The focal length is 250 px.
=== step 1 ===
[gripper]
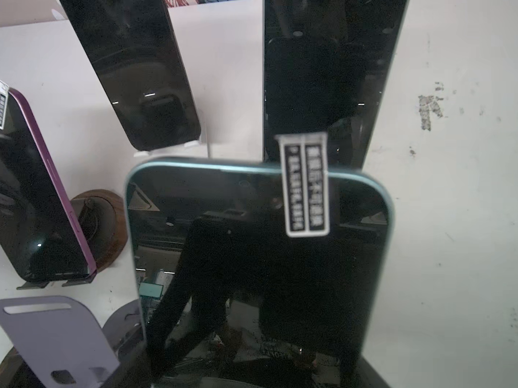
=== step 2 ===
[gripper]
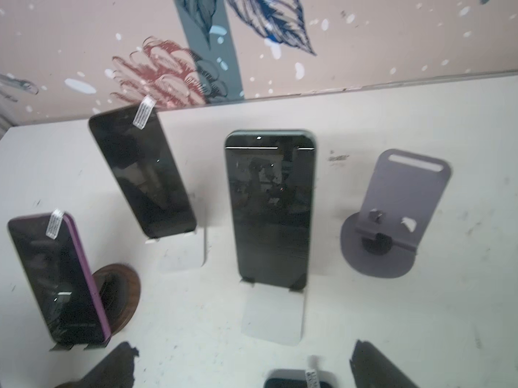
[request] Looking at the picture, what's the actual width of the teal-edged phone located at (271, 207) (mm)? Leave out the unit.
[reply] 70
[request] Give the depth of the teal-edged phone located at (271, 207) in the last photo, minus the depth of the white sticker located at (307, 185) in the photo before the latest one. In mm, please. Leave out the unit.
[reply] 147
